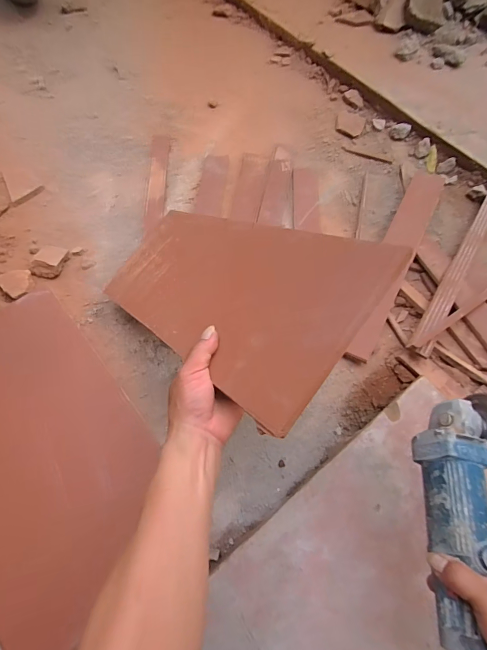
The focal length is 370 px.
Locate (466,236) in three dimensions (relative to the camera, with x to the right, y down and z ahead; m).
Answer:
(0.475, -0.189, 0.794)

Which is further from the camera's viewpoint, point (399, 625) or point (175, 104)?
point (175, 104)

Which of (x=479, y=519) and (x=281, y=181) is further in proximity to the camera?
(x=281, y=181)

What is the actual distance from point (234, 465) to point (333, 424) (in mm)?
182

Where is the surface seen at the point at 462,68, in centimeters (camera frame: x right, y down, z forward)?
(62.3, -72.7, 105.8)

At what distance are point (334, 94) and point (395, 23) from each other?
32.6 cm

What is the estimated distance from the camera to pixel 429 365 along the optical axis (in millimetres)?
672

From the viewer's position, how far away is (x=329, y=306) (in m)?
0.357

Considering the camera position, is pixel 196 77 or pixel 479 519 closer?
pixel 479 519

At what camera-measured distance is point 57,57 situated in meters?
1.097

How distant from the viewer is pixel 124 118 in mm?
997

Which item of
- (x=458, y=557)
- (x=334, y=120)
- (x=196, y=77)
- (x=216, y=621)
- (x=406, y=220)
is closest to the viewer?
(x=458, y=557)

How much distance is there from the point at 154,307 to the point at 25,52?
1.105 m

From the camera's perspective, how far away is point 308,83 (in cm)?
110.1

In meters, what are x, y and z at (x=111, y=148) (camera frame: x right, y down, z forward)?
(-0.332, -0.442, 0.933)

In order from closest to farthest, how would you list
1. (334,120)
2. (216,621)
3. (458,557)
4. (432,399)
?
(458,557) < (216,621) < (432,399) < (334,120)

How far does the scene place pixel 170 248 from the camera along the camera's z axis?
2.034ft

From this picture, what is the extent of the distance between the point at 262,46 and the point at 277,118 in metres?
0.373

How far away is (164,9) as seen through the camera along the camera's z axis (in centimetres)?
121.8

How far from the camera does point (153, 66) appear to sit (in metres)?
1.120

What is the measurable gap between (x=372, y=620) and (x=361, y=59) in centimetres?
127.6

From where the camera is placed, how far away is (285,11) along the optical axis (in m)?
1.151

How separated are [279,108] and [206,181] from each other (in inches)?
14.24
